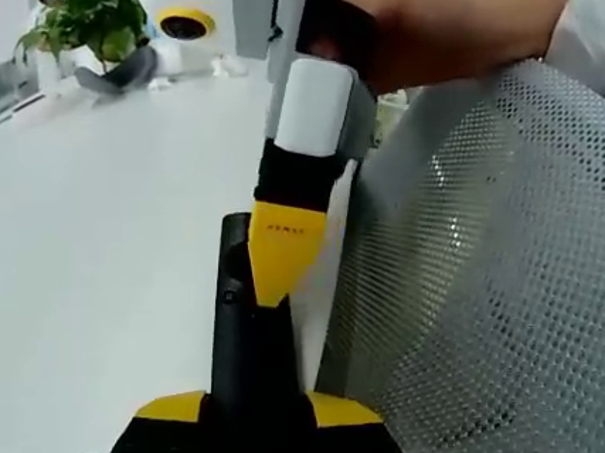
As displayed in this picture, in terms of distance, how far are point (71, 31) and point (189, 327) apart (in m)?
0.641

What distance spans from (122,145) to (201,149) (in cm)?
11.0

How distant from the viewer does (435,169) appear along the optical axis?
0.163 meters

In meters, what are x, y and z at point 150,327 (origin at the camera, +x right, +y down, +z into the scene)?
(-0.080, 0.054, 0.139)

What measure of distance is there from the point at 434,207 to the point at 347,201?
8.8 cm

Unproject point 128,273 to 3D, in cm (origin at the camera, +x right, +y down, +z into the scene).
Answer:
(-10.9, 2.9, 16.4)

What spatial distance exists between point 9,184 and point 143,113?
22.3cm

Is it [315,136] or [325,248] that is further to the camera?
[325,248]

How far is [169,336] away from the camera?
0.137 meters

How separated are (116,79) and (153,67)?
8.4 cm

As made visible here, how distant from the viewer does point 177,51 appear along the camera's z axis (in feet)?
1.642

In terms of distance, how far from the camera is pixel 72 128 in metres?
0.358

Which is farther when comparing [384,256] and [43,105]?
[43,105]

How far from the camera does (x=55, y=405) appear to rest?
0.092 meters

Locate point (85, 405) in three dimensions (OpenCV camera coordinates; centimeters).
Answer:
(-10.3, 8.8, 9.8)

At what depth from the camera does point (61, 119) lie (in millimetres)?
401

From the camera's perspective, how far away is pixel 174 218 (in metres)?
0.206

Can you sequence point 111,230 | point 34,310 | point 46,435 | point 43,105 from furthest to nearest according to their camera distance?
point 43,105, point 111,230, point 34,310, point 46,435

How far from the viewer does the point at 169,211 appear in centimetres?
21.2

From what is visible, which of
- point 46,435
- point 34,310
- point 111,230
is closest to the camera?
point 46,435

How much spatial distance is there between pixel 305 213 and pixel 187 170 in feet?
0.614

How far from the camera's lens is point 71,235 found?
18.3 cm

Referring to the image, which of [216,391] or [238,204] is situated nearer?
[216,391]
